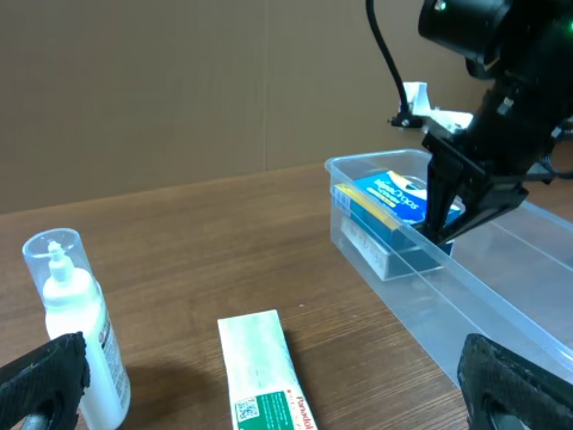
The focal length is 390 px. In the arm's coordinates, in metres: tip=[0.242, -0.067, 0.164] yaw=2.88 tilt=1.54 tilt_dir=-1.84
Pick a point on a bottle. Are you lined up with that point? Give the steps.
Bottle: pixel (53, 250)
Spot straight below the gripper: below the picture
Offset right in the picture ≈ -0.120 m
Offset up in the picture ≈ 0.108 m
Picture right, in the arm's axes = (cos(yaw), sin(yaw)) = (cos(2.88), sin(2.88)) = (-0.966, 0.259)
Picture up, in the arm's axes = (-sin(yaw), cos(yaw)) = (-0.259, -0.966)
Move = offset right × picture right + offset up × picture up = -0.120 × (-0.966, 0.259) + 0.108 × (-0.259, -0.966) = (0.088, -0.135) m
New position = tip + move = (0.242, -0.067) + (0.088, -0.135) = (0.330, -0.202) m
Length of the move = √(0.088² + (-0.135)²) = 0.161 m
Lined up (within 0.02 m)? 0.161 ≥ 0.02, so no
